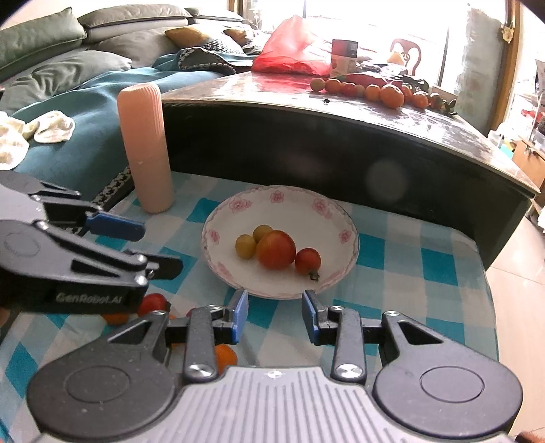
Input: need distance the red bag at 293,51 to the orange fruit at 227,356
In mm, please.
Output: 751
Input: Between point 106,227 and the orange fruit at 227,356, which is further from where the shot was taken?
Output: orange fruit at 227,356
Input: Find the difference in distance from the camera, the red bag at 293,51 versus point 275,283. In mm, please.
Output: 320
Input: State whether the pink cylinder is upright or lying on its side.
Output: Upright
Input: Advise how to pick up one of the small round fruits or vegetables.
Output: Grip gently to avoid bruising it
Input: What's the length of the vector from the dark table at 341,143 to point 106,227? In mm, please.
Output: 282
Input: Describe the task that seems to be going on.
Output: The robot seems to be moving small round fruits or vegetables between the checked cloth and the white bowl.
